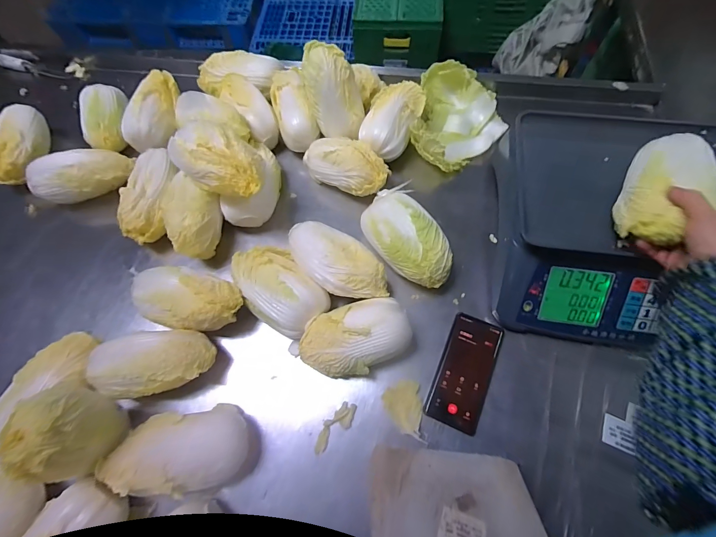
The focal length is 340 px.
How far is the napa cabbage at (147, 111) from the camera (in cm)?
68.6
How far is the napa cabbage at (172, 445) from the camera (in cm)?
45.4
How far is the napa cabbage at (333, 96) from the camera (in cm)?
63.8
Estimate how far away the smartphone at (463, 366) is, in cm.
51.6
